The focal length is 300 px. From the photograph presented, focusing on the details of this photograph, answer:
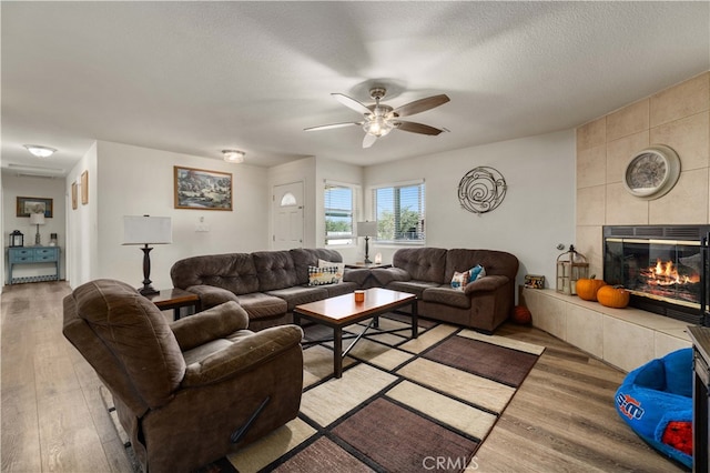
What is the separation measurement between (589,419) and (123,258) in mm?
5328

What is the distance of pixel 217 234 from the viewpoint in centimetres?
530

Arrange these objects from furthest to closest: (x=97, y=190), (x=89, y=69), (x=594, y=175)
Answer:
(x=97, y=190) > (x=594, y=175) > (x=89, y=69)

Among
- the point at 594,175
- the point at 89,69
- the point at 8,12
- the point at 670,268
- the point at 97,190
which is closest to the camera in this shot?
the point at 8,12

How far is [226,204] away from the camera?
541 cm

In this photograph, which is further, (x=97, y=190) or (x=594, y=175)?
(x=97, y=190)

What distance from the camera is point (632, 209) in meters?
3.00

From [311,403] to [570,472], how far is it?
1.51 m

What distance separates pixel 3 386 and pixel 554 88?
5035 mm

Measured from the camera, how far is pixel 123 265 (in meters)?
4.24

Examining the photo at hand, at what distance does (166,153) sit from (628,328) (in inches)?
236

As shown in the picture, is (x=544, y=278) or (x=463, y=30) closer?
(x=463, y=30)

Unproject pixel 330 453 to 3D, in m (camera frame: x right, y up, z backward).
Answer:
(-0.14, -1.18, -1.65)

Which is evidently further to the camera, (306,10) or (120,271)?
(120,271)

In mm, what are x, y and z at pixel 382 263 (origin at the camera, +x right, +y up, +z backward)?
(515, -515, -5750)

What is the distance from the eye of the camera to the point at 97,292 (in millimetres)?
1259

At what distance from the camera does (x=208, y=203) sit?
5.16 metres

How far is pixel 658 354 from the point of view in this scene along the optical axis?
2.36 meters

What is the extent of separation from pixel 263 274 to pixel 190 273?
0.82 metres

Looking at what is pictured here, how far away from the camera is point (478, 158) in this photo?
452 centimetres

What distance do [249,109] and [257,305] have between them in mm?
1995

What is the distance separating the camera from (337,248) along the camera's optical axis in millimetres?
5578

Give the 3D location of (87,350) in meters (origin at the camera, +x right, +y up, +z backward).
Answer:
(-1.07, -0.46, -1.22)
